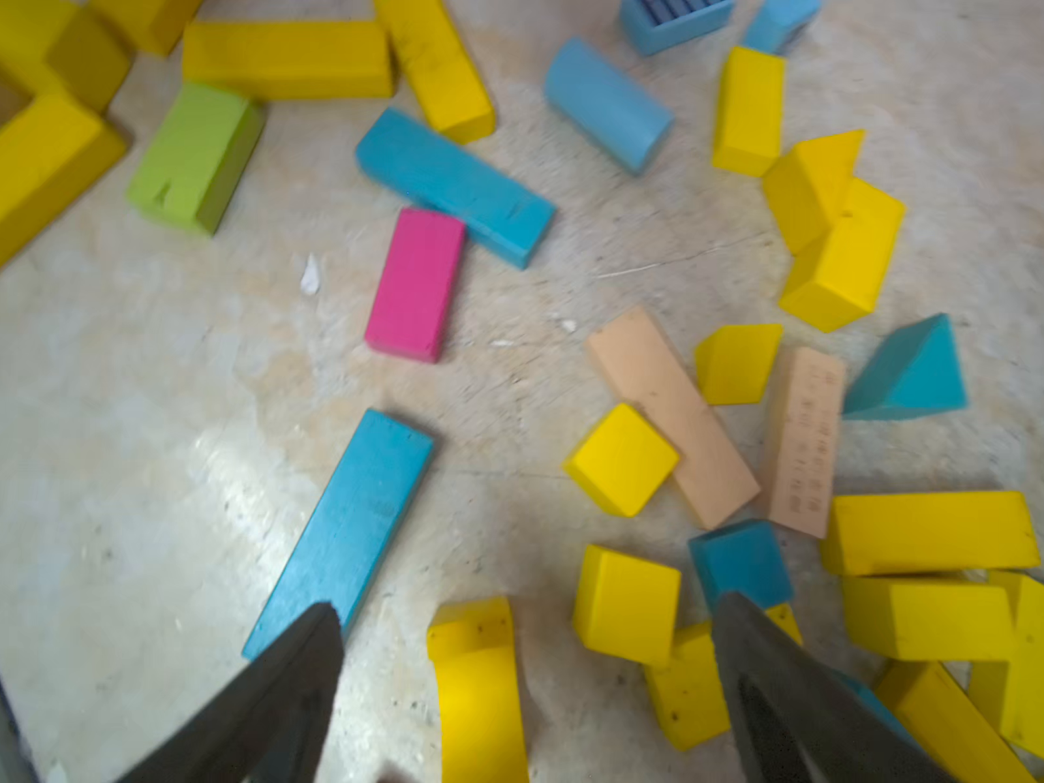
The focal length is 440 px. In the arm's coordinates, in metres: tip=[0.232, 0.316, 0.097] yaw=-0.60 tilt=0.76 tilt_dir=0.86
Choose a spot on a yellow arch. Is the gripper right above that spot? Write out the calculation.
Yellow arch: pixel (478, 678)
Spot straight below the gripper: (500, 585)
Error right in the picture ≈ -0.008 m
Error up in the picture ≈ -0.026 m
Picture right, in the arm's axes = (cos(yaw), sin(yaw)) = (cos(-0.60), sin(-0.60)) = (0.825, -0.565)
Picture up, in the arm's axes = (-sin(yaw), cos(yaw)) = (0.565, 0.825)
Move = error right × picture right + error up × picture up = -0.008 × (0.825, -0.565) + (-0.026) × (0.565, 0.825) = (-0.021, -0.017) m
Target = tip + move = (0.232, 0.316) + (-0.021, -0.017) = (0.211, 0.299) m
Length of the move = √((-0.021)² + (-0.017)²) = 0.027 m
Lined up (within 0.02 m)? 0.027 ≥ 0.02, so no
